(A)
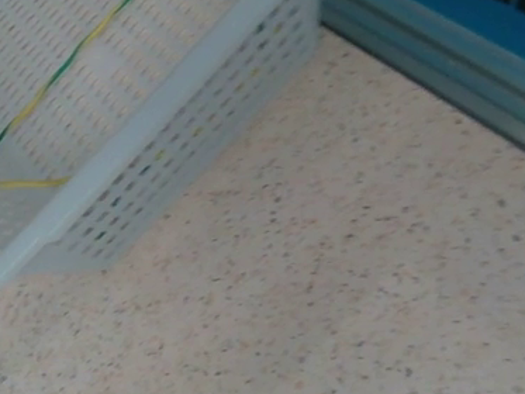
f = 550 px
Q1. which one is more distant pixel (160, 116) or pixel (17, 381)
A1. pixel (17, 381)

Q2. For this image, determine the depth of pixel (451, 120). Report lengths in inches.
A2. 11.4 inches

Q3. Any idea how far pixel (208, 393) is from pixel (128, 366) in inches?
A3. 2.1 inches

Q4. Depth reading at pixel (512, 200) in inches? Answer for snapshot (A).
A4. 10.4 inches

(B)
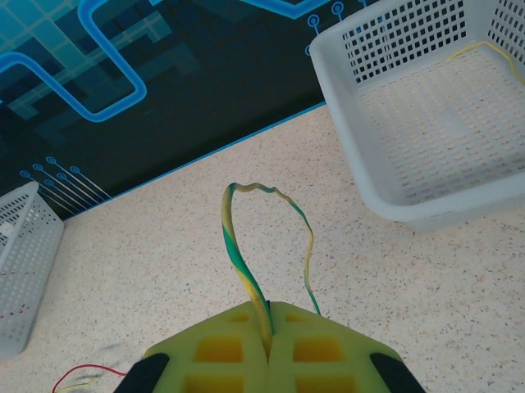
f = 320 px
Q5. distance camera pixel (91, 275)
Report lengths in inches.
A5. 21.9 inches

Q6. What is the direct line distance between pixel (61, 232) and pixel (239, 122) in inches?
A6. 17.5 inches

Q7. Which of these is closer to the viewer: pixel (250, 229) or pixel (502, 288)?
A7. pixel (502, 288)

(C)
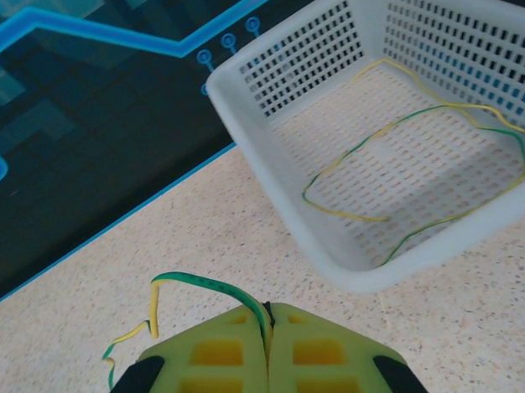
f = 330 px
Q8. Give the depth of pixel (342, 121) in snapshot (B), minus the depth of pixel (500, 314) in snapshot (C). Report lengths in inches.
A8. 3.7 inches

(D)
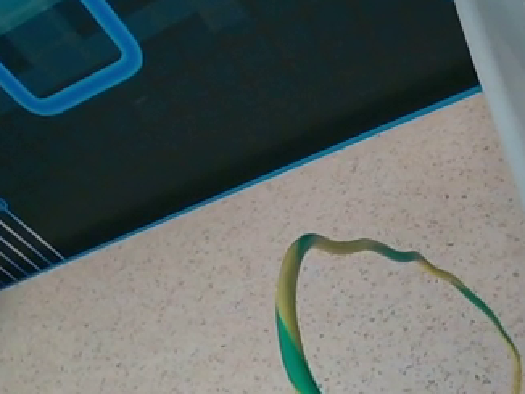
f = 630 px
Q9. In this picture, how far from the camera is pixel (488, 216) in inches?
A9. 17.8 inches

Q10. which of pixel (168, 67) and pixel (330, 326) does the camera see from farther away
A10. pixel (168, 67)

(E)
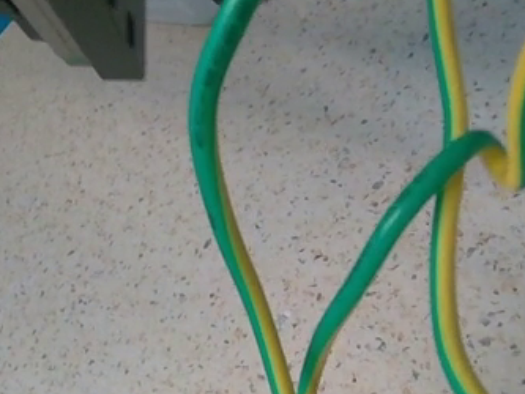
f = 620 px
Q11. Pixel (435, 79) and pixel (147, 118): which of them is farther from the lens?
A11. pixel (147, 118)

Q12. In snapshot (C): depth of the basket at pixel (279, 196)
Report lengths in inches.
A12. 10.5 inches

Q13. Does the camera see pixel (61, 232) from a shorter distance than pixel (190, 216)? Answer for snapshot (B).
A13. no

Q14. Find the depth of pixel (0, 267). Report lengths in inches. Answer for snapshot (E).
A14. 14.6 inches

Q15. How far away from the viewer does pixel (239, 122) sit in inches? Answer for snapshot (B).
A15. 23.2 inches

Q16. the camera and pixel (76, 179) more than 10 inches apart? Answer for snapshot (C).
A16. yes

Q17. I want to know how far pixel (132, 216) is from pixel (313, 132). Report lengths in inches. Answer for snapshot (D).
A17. 8.8 inches

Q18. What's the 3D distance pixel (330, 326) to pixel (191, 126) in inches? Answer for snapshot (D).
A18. 10.2 inches

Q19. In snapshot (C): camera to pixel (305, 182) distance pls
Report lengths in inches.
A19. 15.2 inches

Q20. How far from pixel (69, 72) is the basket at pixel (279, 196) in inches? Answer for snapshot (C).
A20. 11.4 inches

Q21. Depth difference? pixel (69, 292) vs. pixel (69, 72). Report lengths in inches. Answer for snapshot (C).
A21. 3.4 inches

